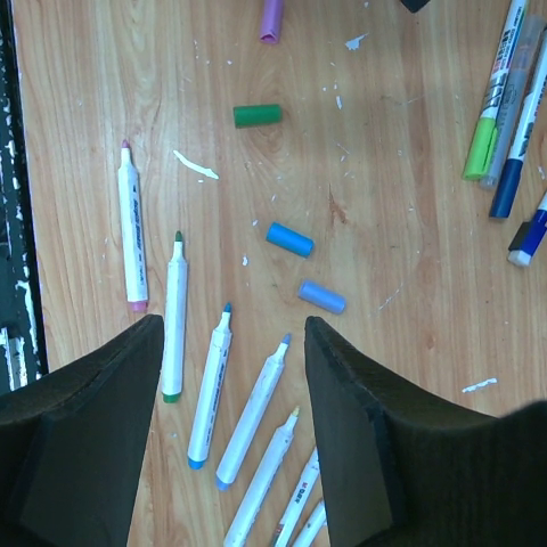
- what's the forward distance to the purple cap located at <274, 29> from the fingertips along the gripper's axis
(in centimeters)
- Approximately 22.6 cm
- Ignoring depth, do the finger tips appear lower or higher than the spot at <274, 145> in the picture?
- Lower
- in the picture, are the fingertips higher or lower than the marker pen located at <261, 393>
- Higher
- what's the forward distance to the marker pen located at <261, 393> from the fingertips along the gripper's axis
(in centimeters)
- Approximately 4.7 cm
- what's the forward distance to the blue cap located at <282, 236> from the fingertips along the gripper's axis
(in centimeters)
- Approximately 12.4 cm
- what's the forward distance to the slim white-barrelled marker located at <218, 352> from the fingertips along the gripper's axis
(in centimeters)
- Approximately 6.5 cm
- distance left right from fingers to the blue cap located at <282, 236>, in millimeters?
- Right 26 mm
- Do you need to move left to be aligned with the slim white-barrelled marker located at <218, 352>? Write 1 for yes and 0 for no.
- 1
